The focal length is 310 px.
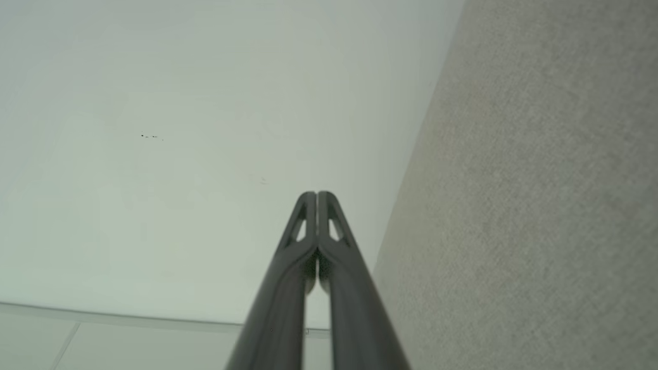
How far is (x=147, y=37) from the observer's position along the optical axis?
0.527 m

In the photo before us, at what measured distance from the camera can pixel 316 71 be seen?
575 millimetres

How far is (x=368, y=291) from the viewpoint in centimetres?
6.7

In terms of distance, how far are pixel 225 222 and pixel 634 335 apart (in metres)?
0.734

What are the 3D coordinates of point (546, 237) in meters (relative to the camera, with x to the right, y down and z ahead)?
(0.125, 0.030, 0.181)

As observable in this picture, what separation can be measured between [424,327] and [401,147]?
425 mm

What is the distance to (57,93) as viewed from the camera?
54.0cm

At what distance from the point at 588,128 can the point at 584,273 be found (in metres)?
0.074

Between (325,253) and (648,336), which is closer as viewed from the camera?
(325,253)

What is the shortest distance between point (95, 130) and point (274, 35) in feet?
1.338

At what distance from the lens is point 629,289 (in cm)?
13.5

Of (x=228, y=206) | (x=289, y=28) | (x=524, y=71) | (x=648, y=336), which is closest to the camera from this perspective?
(x=648, y=336)

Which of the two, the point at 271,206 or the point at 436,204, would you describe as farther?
the point at 271,206

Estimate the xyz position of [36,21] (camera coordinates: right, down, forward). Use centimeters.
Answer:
(-48.7, -27.3, 46.8)

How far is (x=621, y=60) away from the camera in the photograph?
0.477 ft

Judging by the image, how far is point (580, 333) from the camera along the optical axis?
0.156 metres

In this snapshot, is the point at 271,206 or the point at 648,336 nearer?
the point at 648,336

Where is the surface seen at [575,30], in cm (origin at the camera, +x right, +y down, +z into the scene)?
(13.7, -8.6, 17.2)

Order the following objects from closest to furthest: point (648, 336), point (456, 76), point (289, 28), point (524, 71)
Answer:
point (648, 336)
point (524, 71)
point (456, 76)
point (289, 28)

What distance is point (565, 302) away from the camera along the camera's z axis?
165 millimetres

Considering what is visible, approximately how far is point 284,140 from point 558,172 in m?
0.538

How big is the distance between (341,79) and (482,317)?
0.472 meters

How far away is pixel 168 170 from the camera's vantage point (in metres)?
0.661
